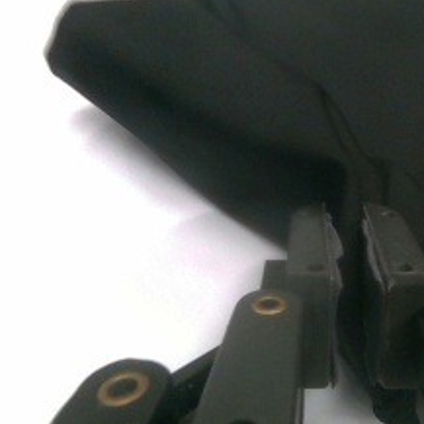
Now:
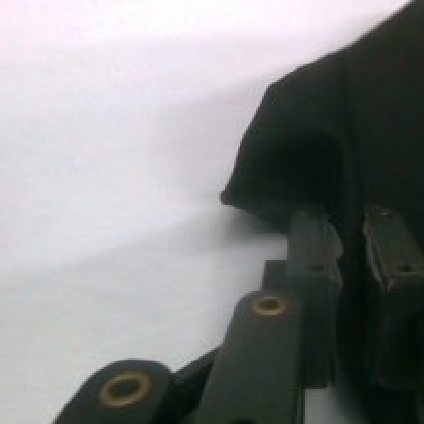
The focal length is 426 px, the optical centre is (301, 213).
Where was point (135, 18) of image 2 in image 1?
out of view
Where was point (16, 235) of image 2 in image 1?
out of view
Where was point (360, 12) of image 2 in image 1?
out of view
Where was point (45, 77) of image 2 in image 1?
out of view
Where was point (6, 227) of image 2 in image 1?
out of view
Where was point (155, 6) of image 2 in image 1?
out of view
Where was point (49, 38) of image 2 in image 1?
out of view
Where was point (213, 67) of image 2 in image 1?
out of view
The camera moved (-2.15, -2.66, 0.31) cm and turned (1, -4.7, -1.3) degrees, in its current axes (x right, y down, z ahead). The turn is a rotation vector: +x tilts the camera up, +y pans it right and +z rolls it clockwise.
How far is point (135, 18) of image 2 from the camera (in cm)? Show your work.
Match in image 1: out of view, so can't triangulate
Estimated depth ≈ 13.9 cm
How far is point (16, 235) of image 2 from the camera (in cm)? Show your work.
Match in image 1: out of view, so can't triangulate
Estimated depth ≈ 9.9 cm
